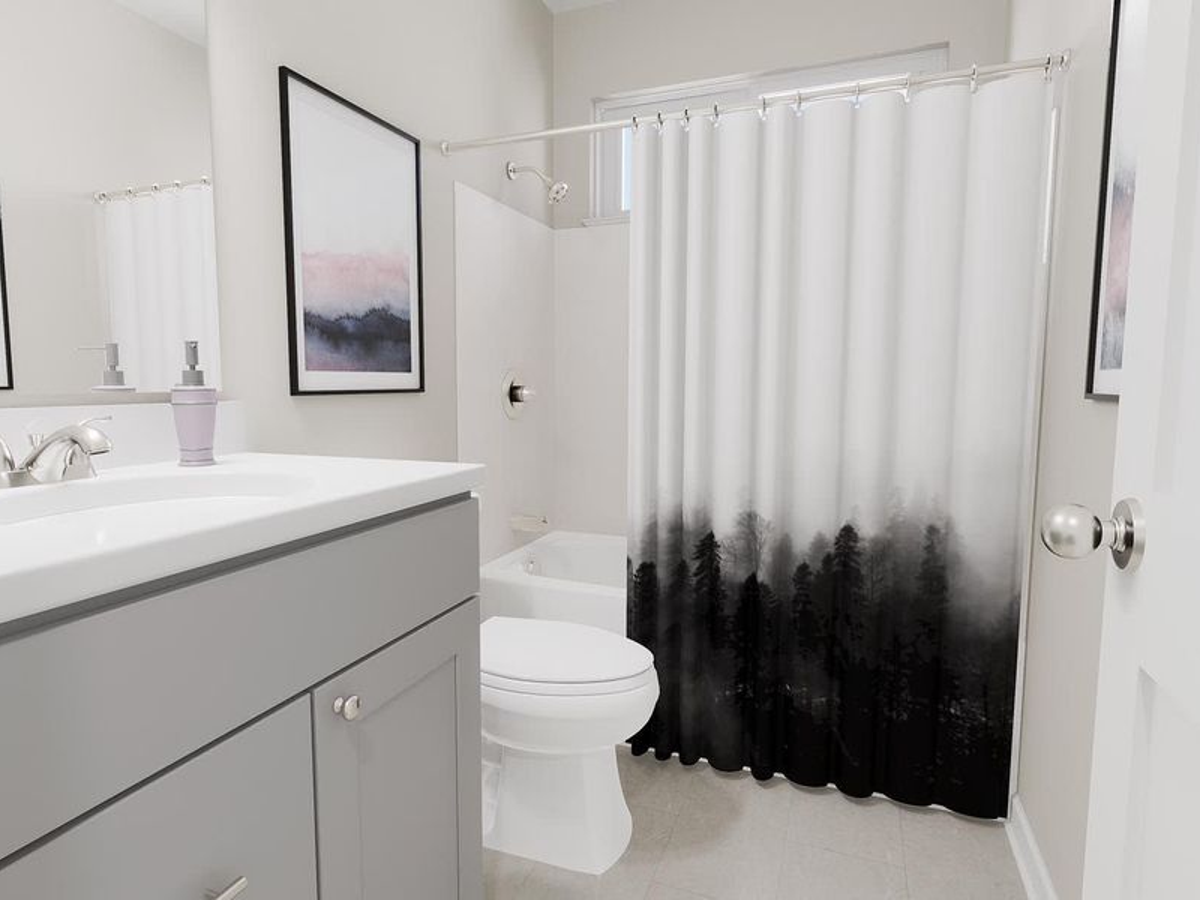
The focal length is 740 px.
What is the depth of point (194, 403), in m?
1.239
